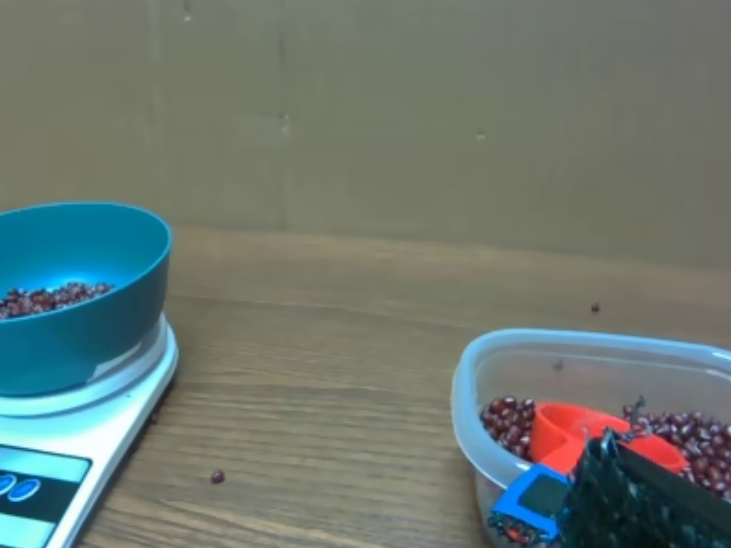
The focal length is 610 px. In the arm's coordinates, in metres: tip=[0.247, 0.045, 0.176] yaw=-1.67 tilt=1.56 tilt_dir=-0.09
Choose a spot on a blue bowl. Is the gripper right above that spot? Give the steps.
Blue bowl: at (34, 247)
Where the gripper would land: below the picture
Error right in the picture ≈ -0.191 m
Error up in the picture ≈ 0.331 m
Picture right, in the arm's axes = (cos(yaw), sin(yaw)) = (cos(-1.67), sin(-1.67)) = (-0.099, -0.995)
Picture up, in the arm's axes = (-sin(yaw), cos(yaw)) = (0.995, -0.099)
Move = error right × picture right + error up × picture up = -0.191 × (-0.099, -0.995) + 0.331 × (0.995, -0.099) = (0.348, 0.157) m
New position = tip + move = (0.247, 0.045) + (0.348, 0.157) = (0.595, 0.202) m
Length of the move = √(0.348² + 0.157²) = 0.382 m
Lined up (within 0.02 m)? 0.382 ≥ 0.02, so no
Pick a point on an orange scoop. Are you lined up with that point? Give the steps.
Orange scoop: at (568, 424)
Where the gripper would land: below the picture
Error right in the picture ≈ 0.140 m
Error up in the picture ≈ 0.168 m
Picture right, in the arm's axes = (cos(yaw), sin(yaw)) = (cos(-1.67), sin(-1.67)) = (-0.099, -0.995)
Picture up, in the arm's axes = (-sin(yaw), cos(yaw)) = (0.995, -0.099)
Move = error right × picture right + error up × picture up = 0.140 × (-0.099, -0.995) + 0.168 × (0.995, -0.099) = (0.153, -0.156) m
New position = tip + move = (0.247, 0.045) + (0.153, -0.156) = (0.400, -0.111) m
Length of the move = √(0.153² + (-0.156)²) = 0.219 m
Lined up (within 0.02 m)? 0.219 ≥ 0.02, so no
